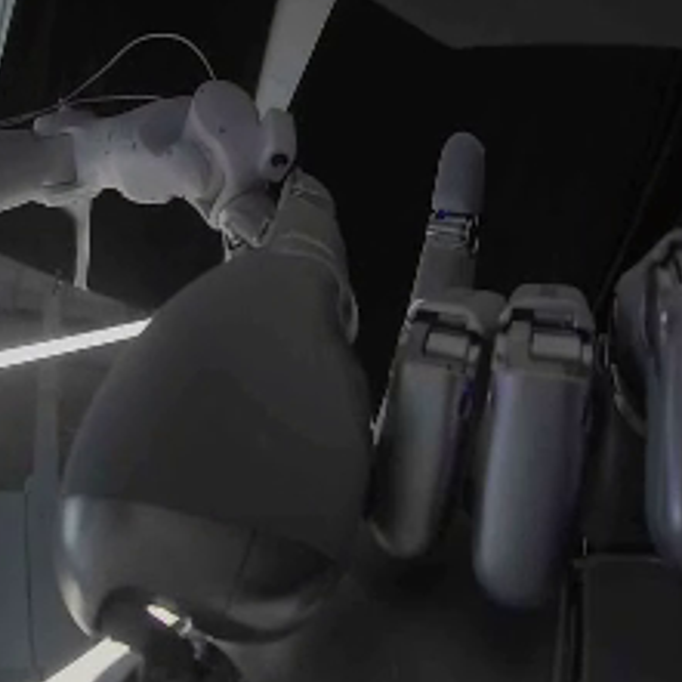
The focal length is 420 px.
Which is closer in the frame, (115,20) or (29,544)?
(115,20)

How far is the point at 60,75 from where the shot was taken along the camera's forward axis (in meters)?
1.088

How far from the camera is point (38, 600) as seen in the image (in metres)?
1.830

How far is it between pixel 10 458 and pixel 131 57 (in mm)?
2239

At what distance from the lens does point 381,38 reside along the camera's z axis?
1.089m

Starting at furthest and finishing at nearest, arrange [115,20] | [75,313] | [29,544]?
[75,313] > [29,544] > [115,20]

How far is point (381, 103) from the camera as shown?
3.880 ft

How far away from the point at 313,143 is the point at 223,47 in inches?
16.23

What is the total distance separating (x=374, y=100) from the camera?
1.190 metres

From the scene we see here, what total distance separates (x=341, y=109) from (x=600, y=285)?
872mm

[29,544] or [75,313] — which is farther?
[75,313]

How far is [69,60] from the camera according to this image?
107.7 cm

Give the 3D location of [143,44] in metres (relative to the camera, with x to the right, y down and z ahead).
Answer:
(-0.662, -0.757, 1.123)

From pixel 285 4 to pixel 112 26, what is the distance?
1.950 ft

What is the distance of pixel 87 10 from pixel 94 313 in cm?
238.5

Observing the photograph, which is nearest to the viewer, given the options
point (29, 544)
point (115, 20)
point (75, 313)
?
point (115, 20)

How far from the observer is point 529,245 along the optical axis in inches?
43.66

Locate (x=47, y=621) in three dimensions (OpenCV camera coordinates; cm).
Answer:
(-156.6, 129.7, 179.8)

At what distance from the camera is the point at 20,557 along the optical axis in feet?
6.185

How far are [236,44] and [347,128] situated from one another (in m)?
0.445

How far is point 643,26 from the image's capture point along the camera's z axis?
23.0 cm

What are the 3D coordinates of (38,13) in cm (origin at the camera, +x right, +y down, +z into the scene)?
(-104.2, -83.5, 99.2)

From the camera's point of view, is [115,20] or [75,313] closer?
[115,20]
